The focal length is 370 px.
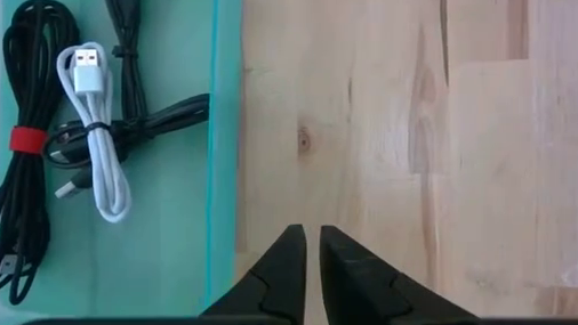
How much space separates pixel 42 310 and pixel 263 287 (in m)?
0.262

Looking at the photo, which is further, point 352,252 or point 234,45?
point 234,45

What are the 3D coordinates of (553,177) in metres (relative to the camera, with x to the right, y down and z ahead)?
(0.151, 0.009, 0.214)

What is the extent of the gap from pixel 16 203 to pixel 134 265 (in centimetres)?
8.5

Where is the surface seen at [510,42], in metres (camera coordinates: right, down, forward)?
(0.129, -0.070, 0.221)

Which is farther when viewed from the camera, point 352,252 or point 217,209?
point 217,209

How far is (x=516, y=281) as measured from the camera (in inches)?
8.47

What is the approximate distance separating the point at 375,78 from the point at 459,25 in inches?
2.27

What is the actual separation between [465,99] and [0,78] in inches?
12.45

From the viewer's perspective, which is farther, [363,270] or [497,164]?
[497,164]

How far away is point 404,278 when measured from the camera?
0.236 feet

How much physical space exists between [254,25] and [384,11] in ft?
0.269

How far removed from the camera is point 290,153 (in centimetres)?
23.4

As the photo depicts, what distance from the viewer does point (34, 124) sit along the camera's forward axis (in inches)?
9.34

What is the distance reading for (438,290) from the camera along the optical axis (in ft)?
0.723

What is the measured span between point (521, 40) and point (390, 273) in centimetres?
20.7

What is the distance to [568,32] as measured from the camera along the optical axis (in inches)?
8.54

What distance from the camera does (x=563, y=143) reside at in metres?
0.214

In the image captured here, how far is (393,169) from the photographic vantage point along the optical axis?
0.740ft

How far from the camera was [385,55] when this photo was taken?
230mm

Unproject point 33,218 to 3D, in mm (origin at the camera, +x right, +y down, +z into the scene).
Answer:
(-172, 38, 240)
